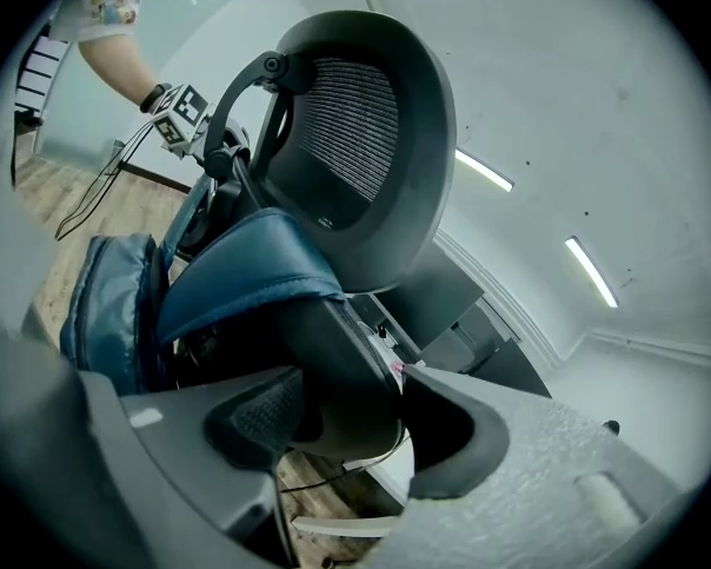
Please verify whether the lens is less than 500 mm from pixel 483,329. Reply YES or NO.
NO
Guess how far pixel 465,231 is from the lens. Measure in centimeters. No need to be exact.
288 cm
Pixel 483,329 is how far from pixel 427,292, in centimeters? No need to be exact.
53 cm
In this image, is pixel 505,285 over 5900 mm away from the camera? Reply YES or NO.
NO
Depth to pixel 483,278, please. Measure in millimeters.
2726 mm
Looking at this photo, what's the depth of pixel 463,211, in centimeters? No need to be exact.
291 cm
